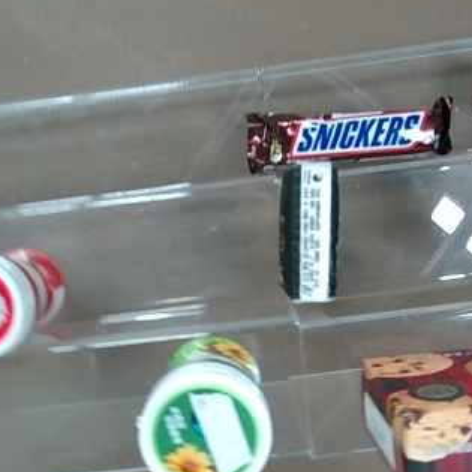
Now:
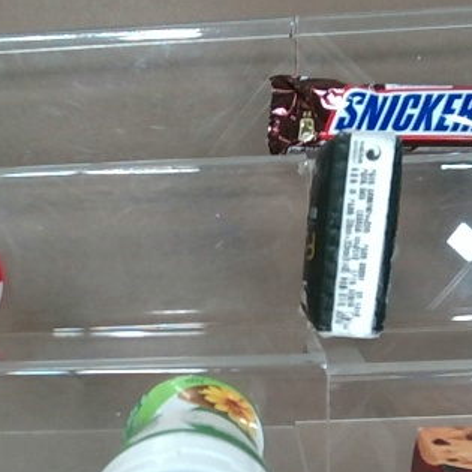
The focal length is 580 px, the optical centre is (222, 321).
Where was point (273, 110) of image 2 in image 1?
[249, 139]
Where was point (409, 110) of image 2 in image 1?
[351, 132]
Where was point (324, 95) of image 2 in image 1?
[286, 125]
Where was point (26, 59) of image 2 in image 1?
[56, 114]
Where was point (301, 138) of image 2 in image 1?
[273, 159]
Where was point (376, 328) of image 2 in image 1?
[331, 294]
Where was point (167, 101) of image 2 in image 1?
[168, 137]
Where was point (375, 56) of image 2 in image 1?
[325, 89]
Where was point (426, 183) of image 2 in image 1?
[370, 185]
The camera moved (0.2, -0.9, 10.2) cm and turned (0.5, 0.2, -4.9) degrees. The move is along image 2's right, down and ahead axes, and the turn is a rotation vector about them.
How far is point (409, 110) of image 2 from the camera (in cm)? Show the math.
Same point in image 1: (351, 132)
Lens distortion: small
Corrected for the turn = (351, 132) rotated by (-0.5, -0.2, 4.9) degrees = (364, 149)
Parallax in x = 364 − 409 = -45 px
Pixels from centre = 364 − 222 = 142 px
Depth = (focal length × move right − pixels from centre × move ahead) ÷ parallax = (580 × 0.2 − 142 × 10.2) ÷ (-45) = (116 − 1448.4) ÷ (-45) = -1332.4 ÷ (-45) = 29.6 cm
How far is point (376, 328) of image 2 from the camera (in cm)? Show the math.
Same point in image 1: (331, 294)
Lens distortion: small
Corrected for the turn = (331, 294) rotated by (-0.5, -0.2, 4.9) degrees = (331, 308)
Parallax in x = 331 − 376 = -45 px
Pixels from centre = 331 − 222 = 109 px
Depth = (focal length × move right − pixels from centre × move ahead) ÷ parallax = (580 × 0.2 − 109 × 10.2) ÷ (-45) = (116 − 1111.8) ÷ (-45) = -995.8 ÷ (-45) = 22.1 cm
